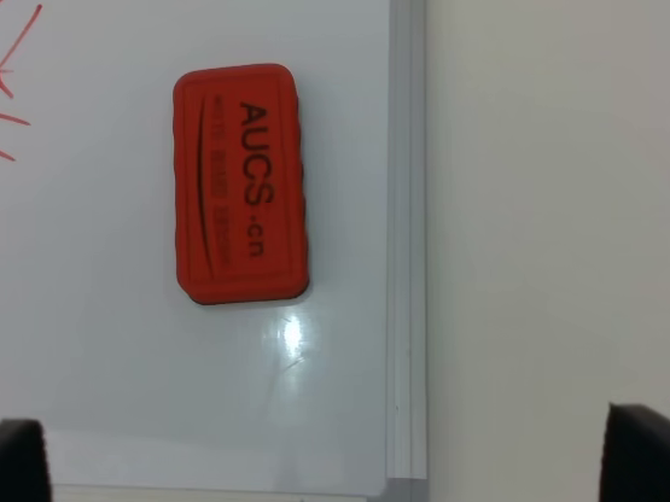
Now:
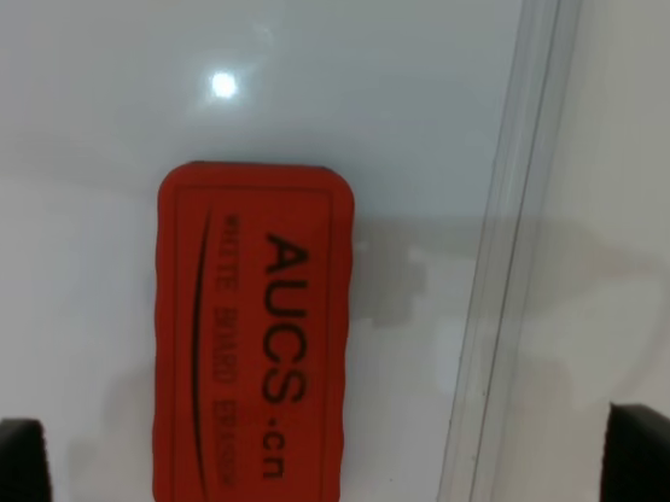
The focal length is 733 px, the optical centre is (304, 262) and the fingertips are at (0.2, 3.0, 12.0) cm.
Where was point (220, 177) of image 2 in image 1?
[209, 75]
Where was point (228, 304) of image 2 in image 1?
[219, 147]
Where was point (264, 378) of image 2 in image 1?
[246, 190]
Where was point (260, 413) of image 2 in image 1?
[244, 213]
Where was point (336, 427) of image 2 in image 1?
[296, 217]
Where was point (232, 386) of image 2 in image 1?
[224, 198]
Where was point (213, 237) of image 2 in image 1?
[207, 109]
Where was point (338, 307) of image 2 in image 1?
[289, 139]
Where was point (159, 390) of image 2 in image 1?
[177, 207]
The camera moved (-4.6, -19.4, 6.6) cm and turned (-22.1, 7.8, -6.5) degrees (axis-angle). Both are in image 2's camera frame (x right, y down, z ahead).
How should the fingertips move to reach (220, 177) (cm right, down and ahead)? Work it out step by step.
Match in image 1: (209, 75)
Lens distortion: small
Corrected for the turn = (209, 75) rotated by (22.1, -7.8, 6.5) degrees = (119, -310)
Parallax in y = -310 − 177 = -487 px
Pixels from centre = -310 − 262 = -572 px
Depth = (focal length × move down − pixels from centre × move ahead) / parallax = (733 × (-19.4) − (-572) × 6.6) / (-487) = (-14220.2 − (-3775.2)) / (-487) = -10445 / (-487) = 21.4 cm
Right of the camera = (x − centre x) × depth / focal length = (220 − 304) × 21.4 / 733 = -2.5 cm
Down from the camera = (y − centre y) × depth / focal length = (177 − 262) × 21.4 / 733 = -2.5 cm
From the fingertips = (right, down, depth) − fingertips = (-2.5, -2.5, 21.4) − (0.2, 3.0, 12.0) = (-2.7, -5.5, 9.4) cm
If I closed now, would that point be between the fingertips? no
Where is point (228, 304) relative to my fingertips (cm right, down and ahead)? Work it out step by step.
Match in image 1: (219, 147)
Lens distortion: small
Corrected for the turn = (219, 147) rotated by (22.1, -7.8, 6.5) degrees = (127, -204)
Parallax in y = -204 − 304 = -508 px
Pixels from centre = -204 − 262 = -466 px
Depth = (focal length × move down − pixels from centre × move ahead) / parallax = (733 × (-19.4) − (-466) × 6.6) / (-508) = (-14220.2 − (-3075.6)) / (-508) = -11144.6 / (-508) = 21.9 cm
Right of the camera = (x − centre x) × depth / focal length = (228 − 304) × 21.9 / 733 = -2.3 cm
Down from the camera = (y − centre y) × depth / focal length = (304 − 262) × 21.9 / 733 = 1.3 cm
From the fingertips = (right, down, depth) − fingertips = (-2.3, 1.3, 21.9) − (0.2, 3.0, 12.0) = (-2.5, -1.7, 9.9) cm
If I closed now, would that point be between the fingertips? no
